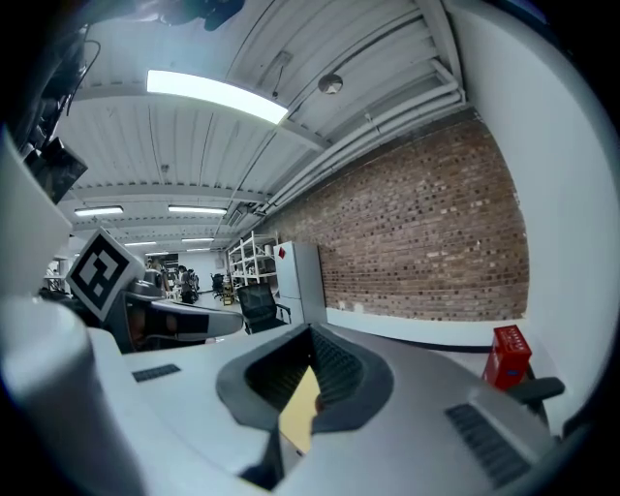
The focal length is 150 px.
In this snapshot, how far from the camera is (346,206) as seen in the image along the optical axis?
1977 millimetres

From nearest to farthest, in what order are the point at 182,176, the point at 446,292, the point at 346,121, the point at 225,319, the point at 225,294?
1. the point at 225,319
2. the point at 446,292
3. the point at 346,121
4. the point at 182,176
5. the point at 225,294

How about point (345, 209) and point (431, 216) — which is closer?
point (431, 216)

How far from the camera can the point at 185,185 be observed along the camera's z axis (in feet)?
6.624

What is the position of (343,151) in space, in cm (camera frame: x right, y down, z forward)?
(38.4, -122.3, 157.9)

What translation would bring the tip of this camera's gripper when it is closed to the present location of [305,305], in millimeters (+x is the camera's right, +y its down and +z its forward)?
(-85, 721, 1898)

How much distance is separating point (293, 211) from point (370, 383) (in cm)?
297.4

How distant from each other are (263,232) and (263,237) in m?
0.920

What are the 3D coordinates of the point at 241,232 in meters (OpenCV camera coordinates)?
(-2.332, -0.600, 4.560)

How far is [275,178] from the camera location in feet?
8.536

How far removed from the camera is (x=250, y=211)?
3.245 meters

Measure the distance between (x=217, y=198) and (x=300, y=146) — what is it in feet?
5.952

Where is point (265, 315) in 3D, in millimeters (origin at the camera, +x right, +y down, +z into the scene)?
(-607, 845, 1790)

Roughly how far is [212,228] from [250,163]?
3.124 meters

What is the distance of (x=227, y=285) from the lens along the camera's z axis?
4.564 m

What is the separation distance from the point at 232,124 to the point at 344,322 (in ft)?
9.894

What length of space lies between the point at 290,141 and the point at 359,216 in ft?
4.611

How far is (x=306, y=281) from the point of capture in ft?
6.865

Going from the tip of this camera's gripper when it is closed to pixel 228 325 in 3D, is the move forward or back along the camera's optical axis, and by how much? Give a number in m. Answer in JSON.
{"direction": "forward", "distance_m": 0.036}

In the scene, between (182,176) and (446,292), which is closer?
(446,292)

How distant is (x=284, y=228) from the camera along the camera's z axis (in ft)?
10.281

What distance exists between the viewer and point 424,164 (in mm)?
1193

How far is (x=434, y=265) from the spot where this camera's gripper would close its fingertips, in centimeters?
168.1

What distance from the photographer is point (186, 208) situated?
2.213 metres

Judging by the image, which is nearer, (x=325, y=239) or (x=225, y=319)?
(x=225, y=319)

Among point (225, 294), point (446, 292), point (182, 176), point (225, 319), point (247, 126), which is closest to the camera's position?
point (225, 319)

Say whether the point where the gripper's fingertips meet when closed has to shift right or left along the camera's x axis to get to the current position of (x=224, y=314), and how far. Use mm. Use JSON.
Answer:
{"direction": "left", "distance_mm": 92}
